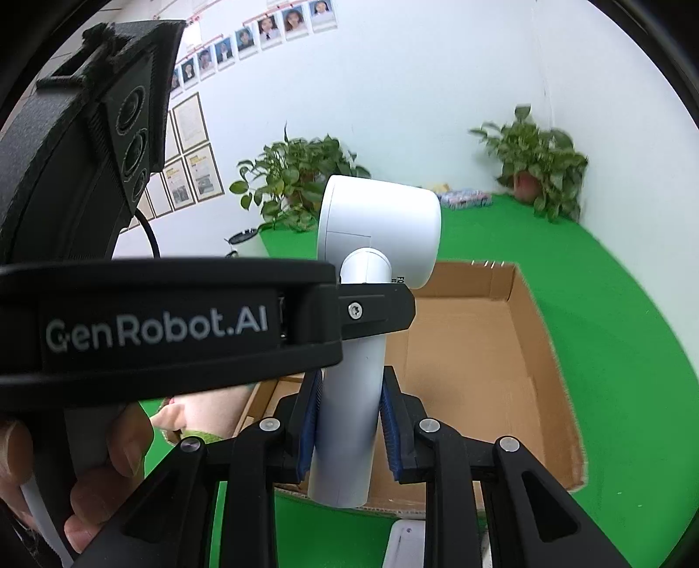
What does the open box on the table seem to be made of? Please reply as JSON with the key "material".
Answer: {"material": "cardboard"}
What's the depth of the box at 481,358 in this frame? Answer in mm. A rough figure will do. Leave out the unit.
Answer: 328
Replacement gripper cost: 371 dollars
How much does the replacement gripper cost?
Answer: The replacement gripper costs 371 dollars.
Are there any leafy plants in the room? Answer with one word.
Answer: Yes
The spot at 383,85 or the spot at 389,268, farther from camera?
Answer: spot at 383,85
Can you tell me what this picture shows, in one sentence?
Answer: A black gripper holds a white object by its handle above a green surface with an open brown box, with potted plants and framed papers in the background.
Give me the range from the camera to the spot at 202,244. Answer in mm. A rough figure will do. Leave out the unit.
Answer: 1507
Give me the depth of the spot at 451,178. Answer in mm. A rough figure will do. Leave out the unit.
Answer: 978
